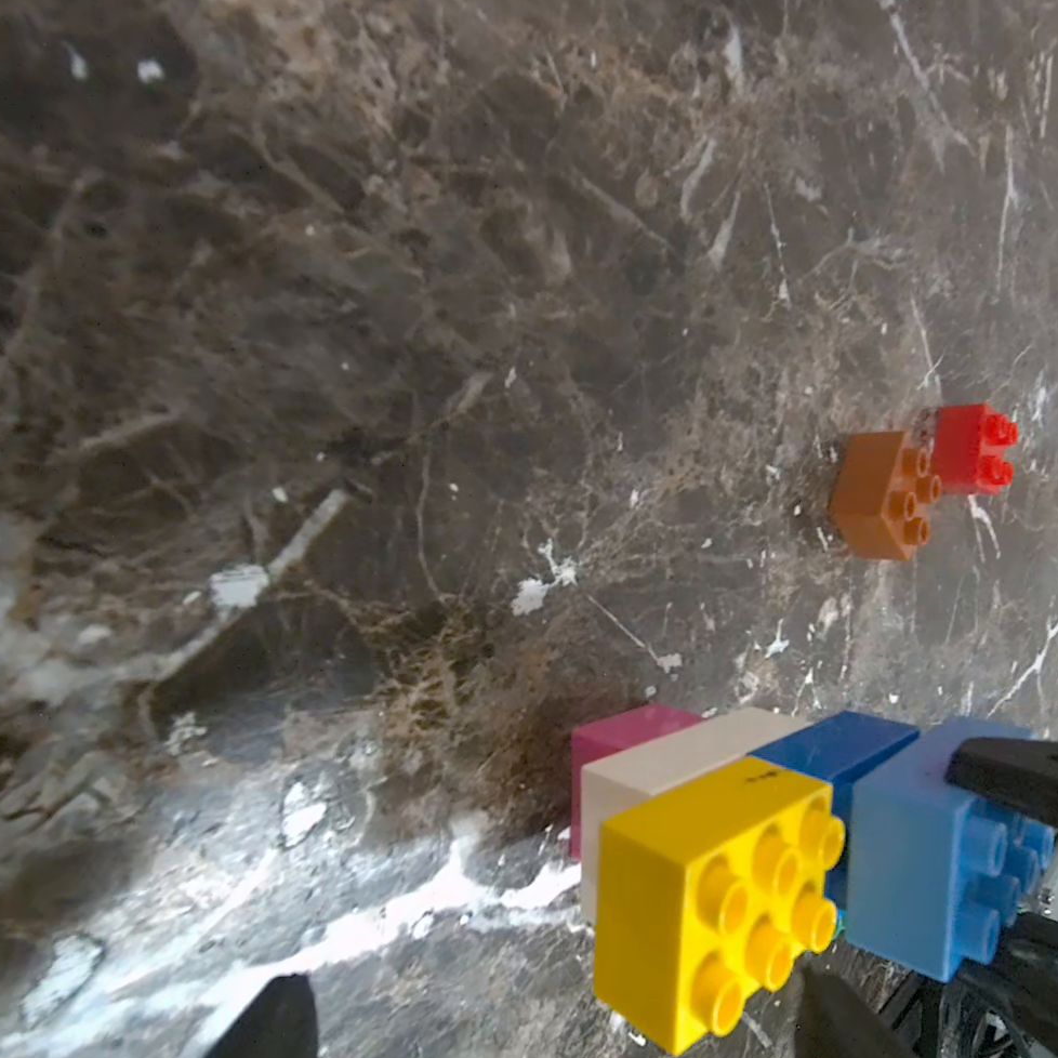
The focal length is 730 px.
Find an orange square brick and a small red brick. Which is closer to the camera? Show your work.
Orange square brick: pixel (882, 496), depth ≈ 24.4 cm
Small red brick: pixel (975, 444), depth ≈ 30.3 cm
Depths: 24.4 < 30.3
Answer: orange square brick
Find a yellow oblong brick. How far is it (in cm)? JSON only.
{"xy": [714, 899], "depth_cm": 11.8}
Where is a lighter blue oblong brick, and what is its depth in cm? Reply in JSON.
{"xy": [918, 868], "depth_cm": 13.6}
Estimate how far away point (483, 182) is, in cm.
14.3
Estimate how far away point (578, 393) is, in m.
0.167
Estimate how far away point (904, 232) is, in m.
0.275
